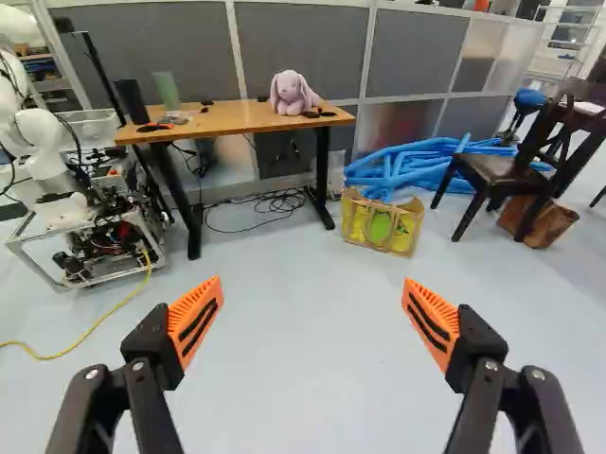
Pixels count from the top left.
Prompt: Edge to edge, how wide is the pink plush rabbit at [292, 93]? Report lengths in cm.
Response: 21.1

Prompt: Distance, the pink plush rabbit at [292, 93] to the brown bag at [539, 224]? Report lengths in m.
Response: 1.682

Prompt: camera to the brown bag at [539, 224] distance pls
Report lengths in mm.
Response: 1406

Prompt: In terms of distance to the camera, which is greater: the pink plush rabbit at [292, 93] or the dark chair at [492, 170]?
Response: dark chair

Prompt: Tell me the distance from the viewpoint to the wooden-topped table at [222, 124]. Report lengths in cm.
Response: 103.6

